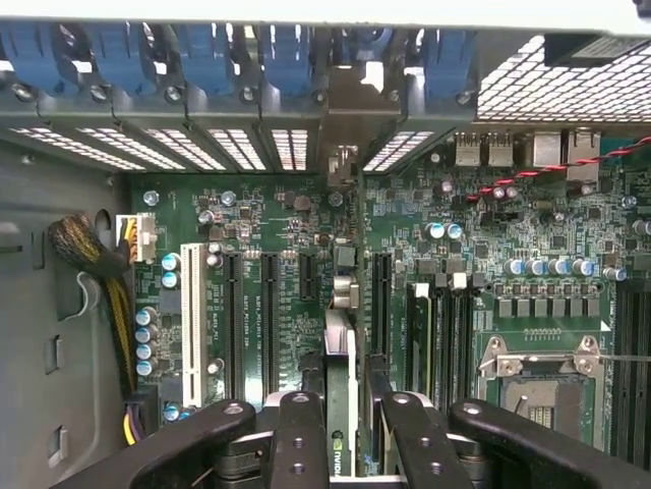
**Question:** Tell me: pixel (97, 136) or pixel (606, 425), which is nearer the camera?
**Answer:** pixel (97, 136)

**Question:** Please give distance of pixel (157, 387) from pixel (190, 301). Use meters. A rough figure will do.
**Answer:** 0.05 m

**Question:** Is distance camera to pixel (264, 326) smaller than 0.4 m?
**Answer:** yes

**Question:** Report the depth value at pixel (36, 248). Use meters. A rough figure will do.
**Answer:** 0.15 m

**Question:** Along the viewing direction, how far away is pixel (157, 387) in meters? A rough figure will do.
**Answer:** 0.22 m

**Question:** How far does pixel (495, 335) lie from the point of view of this shot in meters? A rough figure will do.
**Answer:** 0.23 m

